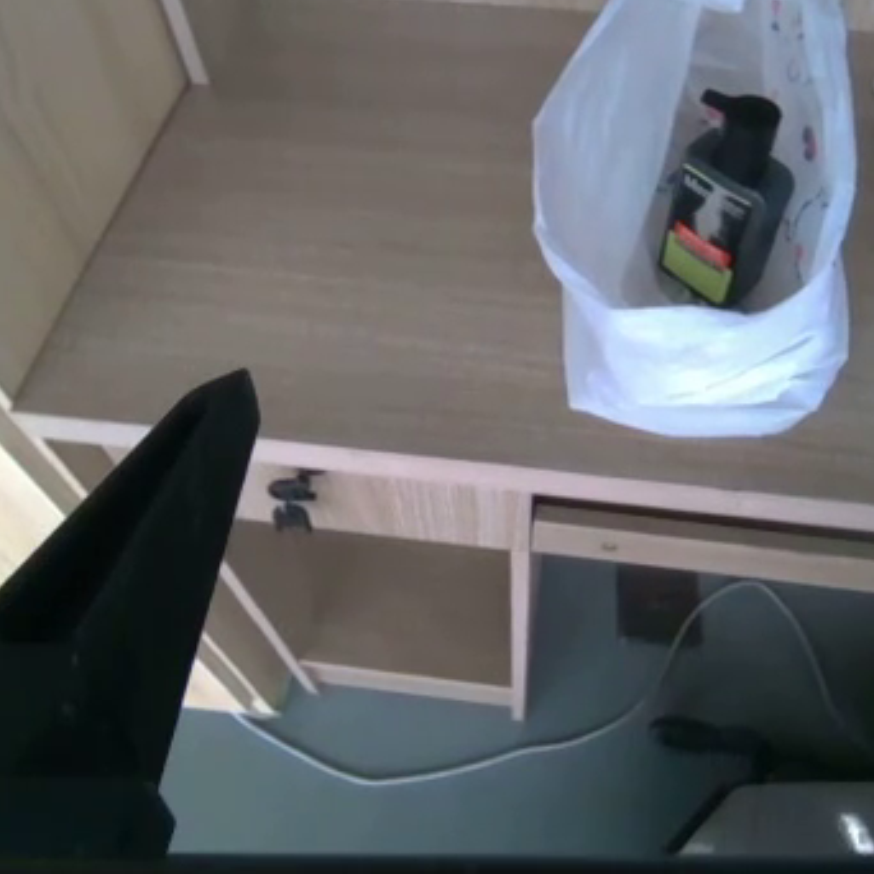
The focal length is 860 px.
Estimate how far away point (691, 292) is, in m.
0.54
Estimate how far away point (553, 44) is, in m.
0.70
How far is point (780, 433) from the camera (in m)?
0.49
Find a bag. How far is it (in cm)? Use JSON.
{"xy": [719, 21], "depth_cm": 60.0}
